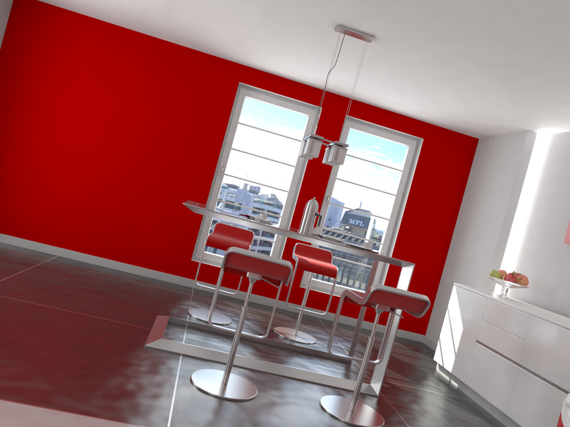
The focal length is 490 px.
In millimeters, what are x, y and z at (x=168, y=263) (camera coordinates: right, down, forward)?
(-1312, 563, 5582)

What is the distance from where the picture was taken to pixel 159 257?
556 cm

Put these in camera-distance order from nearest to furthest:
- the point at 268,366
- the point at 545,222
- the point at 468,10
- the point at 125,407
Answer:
the point at 125,407
the point at 468,10
the point at 268,366
the point at 545,222

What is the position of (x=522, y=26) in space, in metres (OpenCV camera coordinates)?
(1.46, -1.15, 3.04)

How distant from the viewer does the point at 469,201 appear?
5.90 meters

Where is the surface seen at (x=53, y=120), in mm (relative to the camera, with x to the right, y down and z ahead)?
(-2503, -1007, 5329)

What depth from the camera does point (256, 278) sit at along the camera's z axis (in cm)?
297

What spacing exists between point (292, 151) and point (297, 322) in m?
2.13

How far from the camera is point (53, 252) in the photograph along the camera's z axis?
5377 millimetres

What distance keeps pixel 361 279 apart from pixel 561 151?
2575 mm

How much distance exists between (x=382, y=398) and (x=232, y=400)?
4.14ft

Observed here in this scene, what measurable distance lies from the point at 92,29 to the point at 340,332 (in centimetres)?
426

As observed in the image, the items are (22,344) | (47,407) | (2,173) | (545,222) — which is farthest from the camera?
(2,173)

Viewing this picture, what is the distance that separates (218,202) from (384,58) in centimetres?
255

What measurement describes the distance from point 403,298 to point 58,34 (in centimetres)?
461

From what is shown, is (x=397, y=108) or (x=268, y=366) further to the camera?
(x=397, y=108)

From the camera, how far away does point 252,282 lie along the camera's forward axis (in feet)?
9.82

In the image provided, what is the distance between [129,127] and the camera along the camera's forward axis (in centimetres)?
545

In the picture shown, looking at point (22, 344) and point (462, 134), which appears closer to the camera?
point (22, 344)

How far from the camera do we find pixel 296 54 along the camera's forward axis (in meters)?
4.74

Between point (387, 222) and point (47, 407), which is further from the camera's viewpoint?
point (387, 222)

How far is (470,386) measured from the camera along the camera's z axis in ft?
13.6

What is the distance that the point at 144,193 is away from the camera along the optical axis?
5507 millimetres
